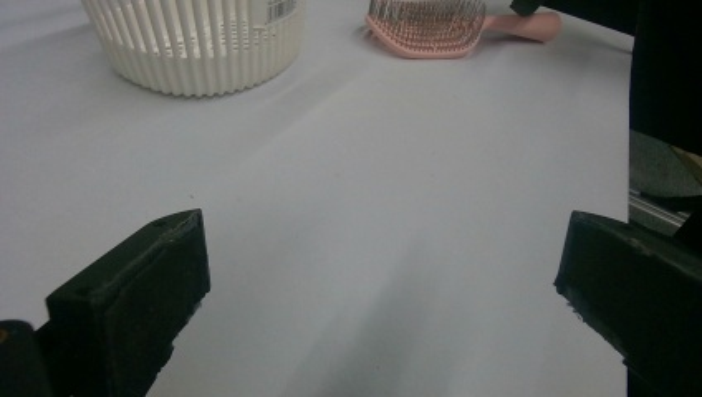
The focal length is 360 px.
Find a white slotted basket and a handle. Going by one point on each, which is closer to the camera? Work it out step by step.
White slotted basket: pixel (191, 47), depth: about 21.6 cm
Handle: pixel (537, 28), depth: about 38.1 cm
Compare the depths: 21.6 < 38.1
Closer: white slotted basket
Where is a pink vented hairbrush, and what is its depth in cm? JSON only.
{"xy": [427, 28], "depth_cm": 35.5}
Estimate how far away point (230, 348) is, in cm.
14.7
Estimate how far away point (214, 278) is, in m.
0.17
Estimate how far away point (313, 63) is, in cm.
30.2
